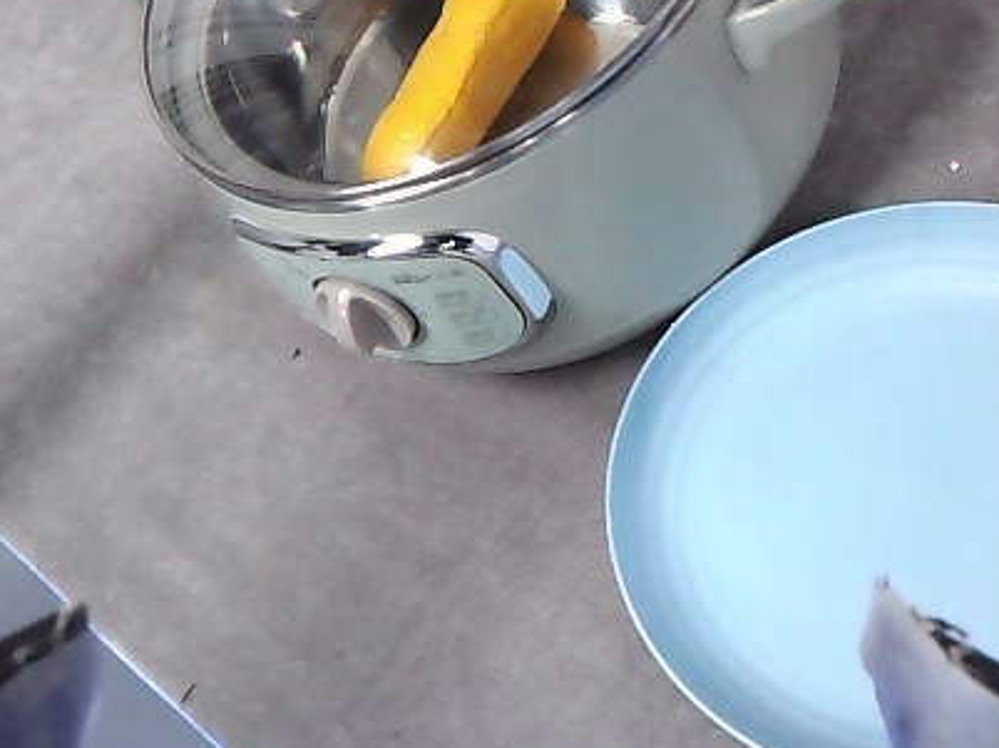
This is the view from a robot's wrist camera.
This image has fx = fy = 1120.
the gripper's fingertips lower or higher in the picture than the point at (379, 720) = higher
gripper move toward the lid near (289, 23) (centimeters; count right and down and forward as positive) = (-8, -6, 38)
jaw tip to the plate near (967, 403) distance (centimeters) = 29
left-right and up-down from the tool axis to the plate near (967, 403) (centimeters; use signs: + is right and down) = (16, 6)
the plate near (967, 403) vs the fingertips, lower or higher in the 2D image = higher
